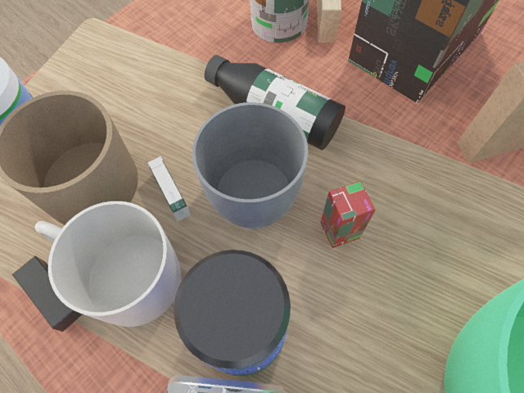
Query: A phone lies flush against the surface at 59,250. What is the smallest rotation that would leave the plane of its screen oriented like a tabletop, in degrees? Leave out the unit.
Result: 89
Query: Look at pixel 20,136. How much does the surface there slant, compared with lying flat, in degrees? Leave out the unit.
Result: 89
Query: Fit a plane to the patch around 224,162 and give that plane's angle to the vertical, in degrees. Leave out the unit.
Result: 13
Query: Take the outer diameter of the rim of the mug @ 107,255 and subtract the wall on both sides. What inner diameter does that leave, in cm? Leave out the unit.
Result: 8
